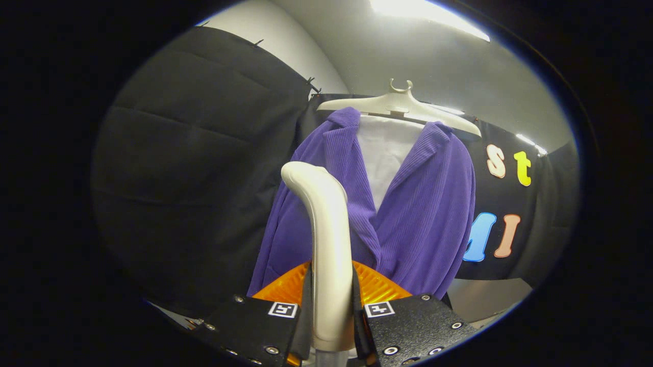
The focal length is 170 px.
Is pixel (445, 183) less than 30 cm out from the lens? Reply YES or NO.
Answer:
YES
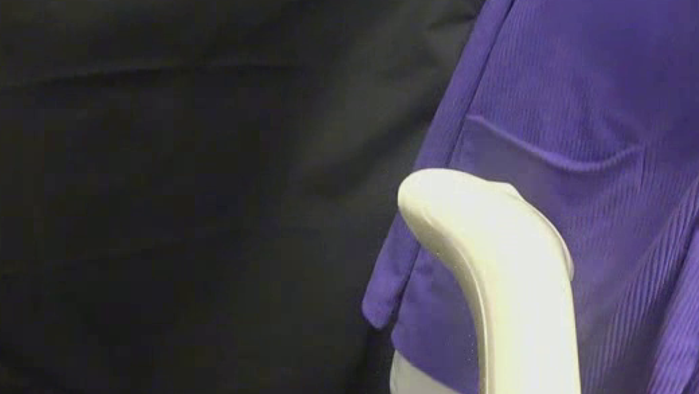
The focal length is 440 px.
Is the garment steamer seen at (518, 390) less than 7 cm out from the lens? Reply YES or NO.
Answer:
NO
